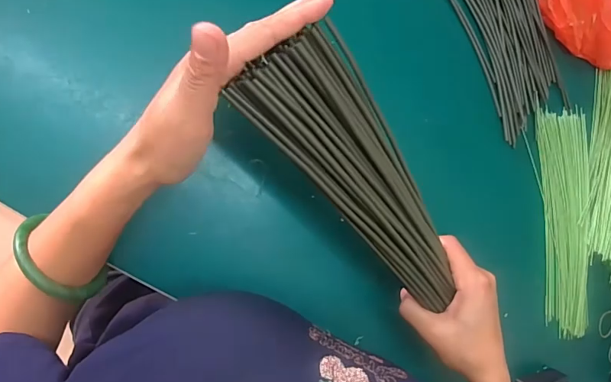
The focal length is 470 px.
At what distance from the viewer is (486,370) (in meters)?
0.360

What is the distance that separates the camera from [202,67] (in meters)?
0.222

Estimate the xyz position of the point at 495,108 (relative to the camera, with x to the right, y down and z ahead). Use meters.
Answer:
(0.211, -0.093, 0.485)

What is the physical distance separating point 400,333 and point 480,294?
128 millimetres

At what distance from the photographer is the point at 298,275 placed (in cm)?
42.2

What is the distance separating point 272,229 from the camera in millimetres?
414

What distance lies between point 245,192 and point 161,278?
0.106 metres

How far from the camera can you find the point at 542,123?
509mm

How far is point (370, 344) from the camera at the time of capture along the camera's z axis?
44.7 cm

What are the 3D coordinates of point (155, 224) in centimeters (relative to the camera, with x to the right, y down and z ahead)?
(-12.8, 2.8, 38.9)

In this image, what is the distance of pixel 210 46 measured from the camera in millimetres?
215

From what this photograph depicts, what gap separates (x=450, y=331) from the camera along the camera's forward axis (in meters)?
0.365

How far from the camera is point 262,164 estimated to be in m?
0.413

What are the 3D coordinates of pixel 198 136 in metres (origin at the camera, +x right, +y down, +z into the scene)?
(-0.059, -0.031, 0.257)
